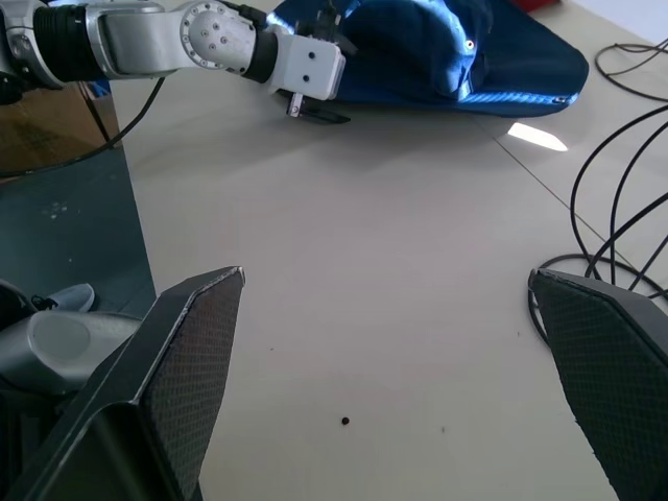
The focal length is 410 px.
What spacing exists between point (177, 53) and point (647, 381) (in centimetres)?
37.5

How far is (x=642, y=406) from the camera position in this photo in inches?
2.56

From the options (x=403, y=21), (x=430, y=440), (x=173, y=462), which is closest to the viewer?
(x=173, y=462)

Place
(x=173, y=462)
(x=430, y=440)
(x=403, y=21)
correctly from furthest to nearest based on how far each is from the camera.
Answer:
(x=403, y=21), (x=430, y=440), (x=173, y=462)

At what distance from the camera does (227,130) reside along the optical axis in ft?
1.415

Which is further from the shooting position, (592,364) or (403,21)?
(403,21)

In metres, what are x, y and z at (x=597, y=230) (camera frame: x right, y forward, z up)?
(0.240, 0.365, 0.018)

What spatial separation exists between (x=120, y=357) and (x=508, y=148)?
46.3cm

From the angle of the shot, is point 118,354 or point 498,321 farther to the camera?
point 498,321

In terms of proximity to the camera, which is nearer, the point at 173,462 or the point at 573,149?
the point at 173,462

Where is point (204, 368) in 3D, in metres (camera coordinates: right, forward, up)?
(-0.023, 0.076, -0.022)

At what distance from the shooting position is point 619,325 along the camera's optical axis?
71 millimetres

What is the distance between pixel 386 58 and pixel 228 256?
259 millimetres

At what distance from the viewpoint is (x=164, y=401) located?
6.1cm

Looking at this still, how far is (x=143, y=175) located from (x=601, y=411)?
402 millimetres

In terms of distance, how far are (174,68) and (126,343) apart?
339 millimetres

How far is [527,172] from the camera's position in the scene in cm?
42.1

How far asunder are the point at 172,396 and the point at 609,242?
38.9 centimetres

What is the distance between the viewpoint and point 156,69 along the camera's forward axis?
34.0cm

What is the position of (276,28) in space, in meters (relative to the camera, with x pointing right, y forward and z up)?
(-0.048, 0.370, 0.200)

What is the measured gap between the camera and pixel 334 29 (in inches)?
14.68

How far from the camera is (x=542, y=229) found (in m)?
0.366

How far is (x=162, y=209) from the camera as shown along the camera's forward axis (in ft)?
1.210
